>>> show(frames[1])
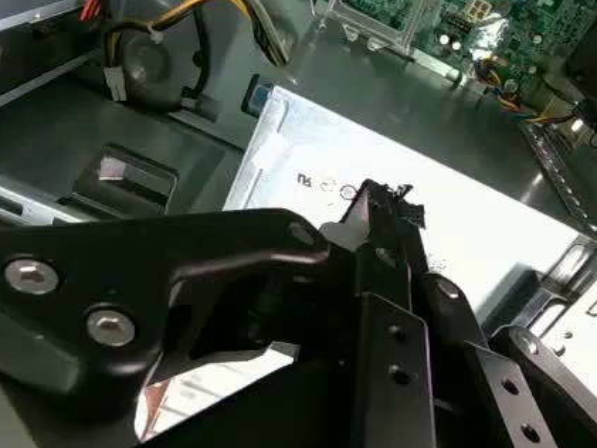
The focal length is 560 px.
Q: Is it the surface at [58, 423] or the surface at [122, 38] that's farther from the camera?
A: the surface at [122, 38]
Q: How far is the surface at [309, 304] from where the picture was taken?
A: 11.3 cm
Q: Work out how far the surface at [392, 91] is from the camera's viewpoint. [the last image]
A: 25.4 cm
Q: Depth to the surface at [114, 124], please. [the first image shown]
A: 33.3 cm
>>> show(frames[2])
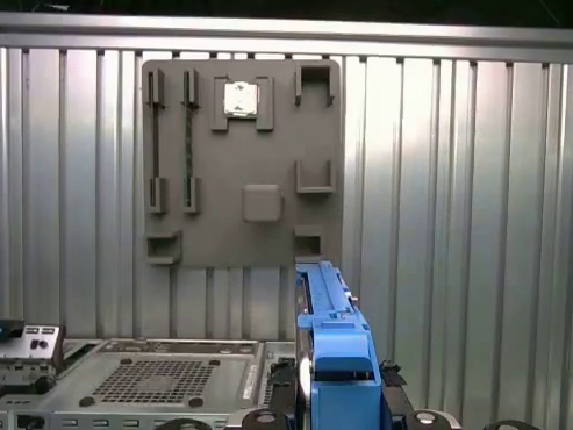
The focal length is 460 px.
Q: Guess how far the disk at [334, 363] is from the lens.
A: 13.7 cm
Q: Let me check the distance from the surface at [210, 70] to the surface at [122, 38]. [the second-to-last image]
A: 5.2 cm
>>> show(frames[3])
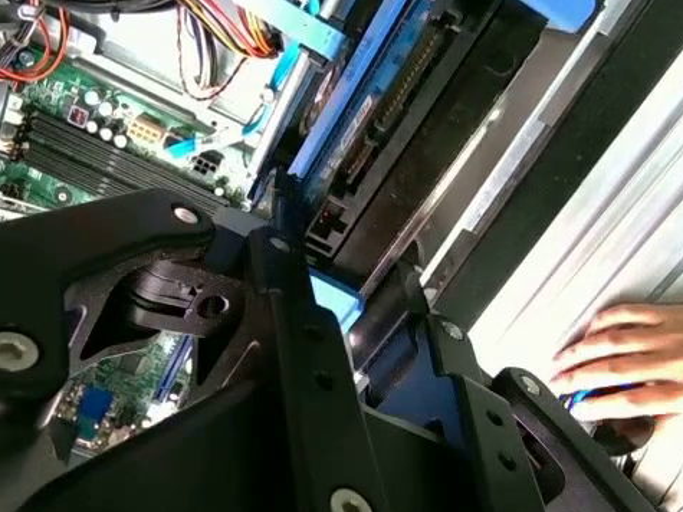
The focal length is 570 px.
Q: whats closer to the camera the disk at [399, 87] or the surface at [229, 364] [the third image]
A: the surface at [229, 364]
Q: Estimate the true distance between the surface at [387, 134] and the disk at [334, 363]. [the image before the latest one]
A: 38.4 cm
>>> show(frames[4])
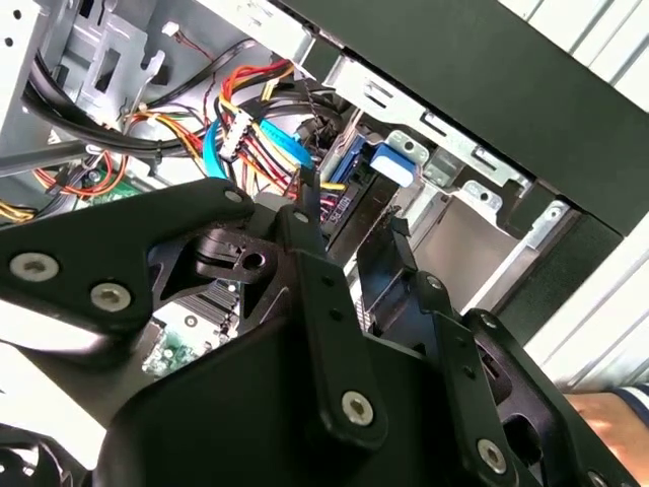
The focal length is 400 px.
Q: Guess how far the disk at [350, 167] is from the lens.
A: 16.6 cm
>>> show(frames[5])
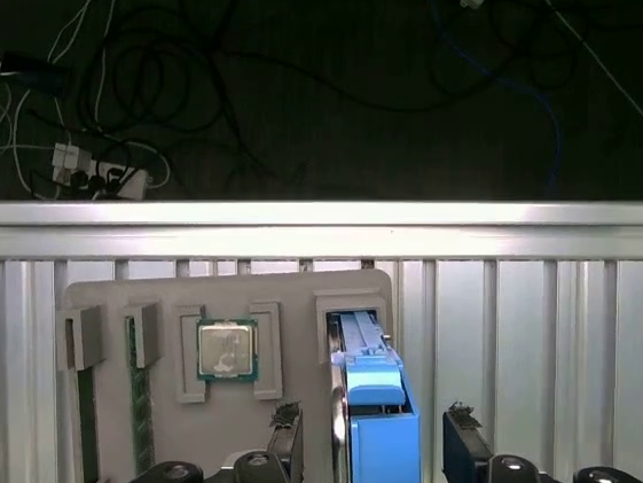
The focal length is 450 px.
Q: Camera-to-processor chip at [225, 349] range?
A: 27.2 cm
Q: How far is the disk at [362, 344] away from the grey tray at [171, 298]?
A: 15.5 cm
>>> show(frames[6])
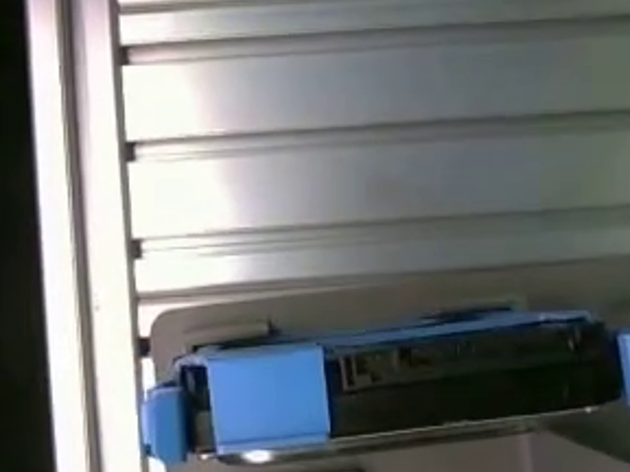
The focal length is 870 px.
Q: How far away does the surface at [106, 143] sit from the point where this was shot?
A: 34.7 cm
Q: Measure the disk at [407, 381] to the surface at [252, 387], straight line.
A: 3.5 cm
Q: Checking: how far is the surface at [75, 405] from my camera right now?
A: 33.8 cm
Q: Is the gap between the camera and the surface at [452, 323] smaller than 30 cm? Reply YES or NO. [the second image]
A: NO
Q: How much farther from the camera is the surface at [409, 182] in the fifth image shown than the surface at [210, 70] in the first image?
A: 71.9 cm
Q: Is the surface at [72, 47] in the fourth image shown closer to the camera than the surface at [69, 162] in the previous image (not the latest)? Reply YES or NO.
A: YES
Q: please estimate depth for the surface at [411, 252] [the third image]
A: 15.0 cm
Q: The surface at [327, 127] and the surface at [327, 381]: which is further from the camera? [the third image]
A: the surface at [327, 127]
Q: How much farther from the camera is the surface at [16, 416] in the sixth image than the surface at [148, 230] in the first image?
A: 99.8 cm
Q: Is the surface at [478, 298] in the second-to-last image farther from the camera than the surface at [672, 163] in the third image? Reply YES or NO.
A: NO
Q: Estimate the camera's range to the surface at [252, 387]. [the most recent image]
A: 18.8 cm
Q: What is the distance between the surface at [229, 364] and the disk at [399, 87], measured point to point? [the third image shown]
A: 7.4 cm
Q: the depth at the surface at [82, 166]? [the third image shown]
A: 34.3 cm
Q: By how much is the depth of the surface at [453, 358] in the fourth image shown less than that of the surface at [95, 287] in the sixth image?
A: 25.7 cm
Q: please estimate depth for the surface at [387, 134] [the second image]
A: 48.6 cm
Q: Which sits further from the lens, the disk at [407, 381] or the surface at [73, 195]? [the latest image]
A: the surface at [73, 195]
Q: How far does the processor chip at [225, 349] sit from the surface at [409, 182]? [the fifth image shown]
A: 86.7 cm
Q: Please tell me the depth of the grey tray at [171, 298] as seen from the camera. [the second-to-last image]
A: 28.3 cm
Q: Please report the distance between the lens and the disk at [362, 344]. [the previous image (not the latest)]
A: 17.3 cm
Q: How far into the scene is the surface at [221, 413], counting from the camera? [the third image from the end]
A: 6.0 cm
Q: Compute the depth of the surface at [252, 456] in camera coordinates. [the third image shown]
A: 7.2 cm
